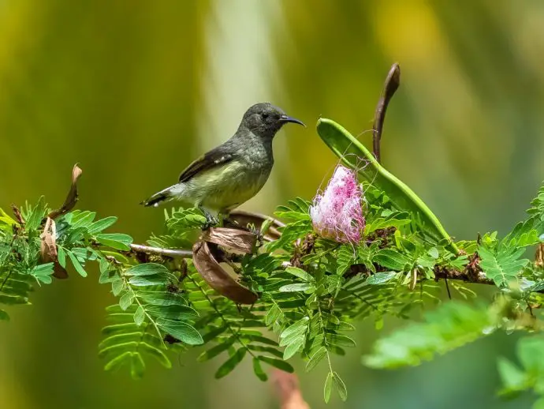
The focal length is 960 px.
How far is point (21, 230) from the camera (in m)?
0.521
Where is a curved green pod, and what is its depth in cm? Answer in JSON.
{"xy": [380, 177], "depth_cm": 53.1}
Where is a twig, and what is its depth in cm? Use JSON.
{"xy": [231, 257], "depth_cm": 52.6}
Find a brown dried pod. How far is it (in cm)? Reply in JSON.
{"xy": [219, 275], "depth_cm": 49.5}
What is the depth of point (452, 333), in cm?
33.7
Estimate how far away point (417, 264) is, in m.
0.490
